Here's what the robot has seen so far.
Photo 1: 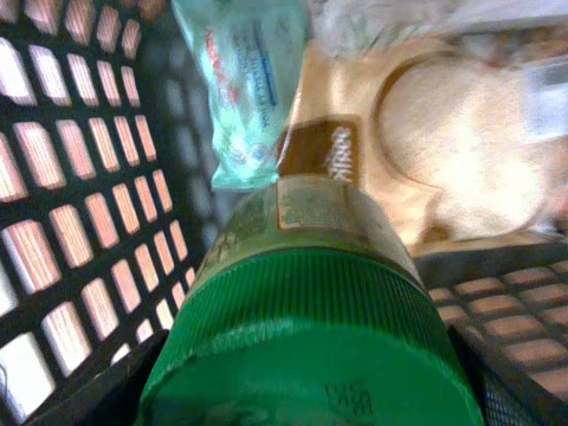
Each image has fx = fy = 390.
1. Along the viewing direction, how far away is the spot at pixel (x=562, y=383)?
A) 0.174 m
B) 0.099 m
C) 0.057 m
A
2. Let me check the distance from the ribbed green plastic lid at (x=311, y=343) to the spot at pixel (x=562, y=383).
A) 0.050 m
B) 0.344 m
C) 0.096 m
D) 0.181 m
D
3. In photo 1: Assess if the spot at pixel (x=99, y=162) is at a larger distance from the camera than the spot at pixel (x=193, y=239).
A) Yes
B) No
B
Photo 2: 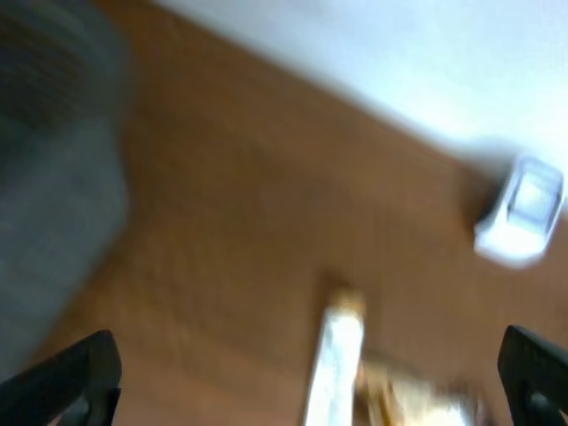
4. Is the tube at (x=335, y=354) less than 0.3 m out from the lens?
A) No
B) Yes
A
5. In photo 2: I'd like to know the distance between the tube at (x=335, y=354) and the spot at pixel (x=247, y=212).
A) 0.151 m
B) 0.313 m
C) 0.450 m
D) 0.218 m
D
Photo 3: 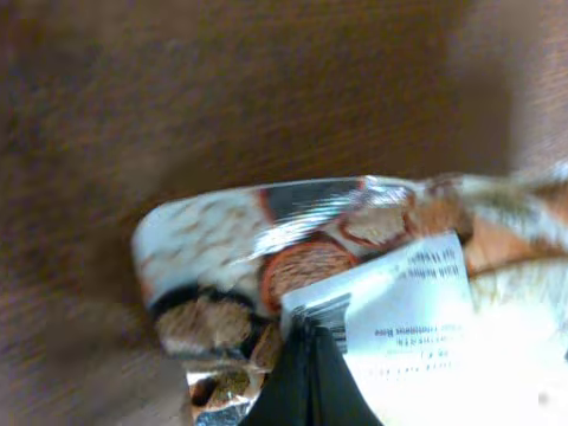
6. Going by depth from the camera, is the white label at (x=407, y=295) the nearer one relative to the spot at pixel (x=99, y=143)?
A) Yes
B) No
B
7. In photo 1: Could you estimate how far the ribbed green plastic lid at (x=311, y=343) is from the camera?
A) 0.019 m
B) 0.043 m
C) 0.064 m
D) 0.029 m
C
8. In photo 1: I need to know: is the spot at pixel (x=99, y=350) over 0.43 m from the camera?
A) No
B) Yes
A
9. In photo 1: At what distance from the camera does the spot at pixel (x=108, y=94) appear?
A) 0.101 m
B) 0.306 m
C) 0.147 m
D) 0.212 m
D
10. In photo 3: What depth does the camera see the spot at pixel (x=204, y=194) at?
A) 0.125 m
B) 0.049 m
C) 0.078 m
C
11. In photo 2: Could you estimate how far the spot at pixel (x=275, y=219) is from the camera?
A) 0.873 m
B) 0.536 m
B
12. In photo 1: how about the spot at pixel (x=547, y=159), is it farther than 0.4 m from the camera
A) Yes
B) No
B
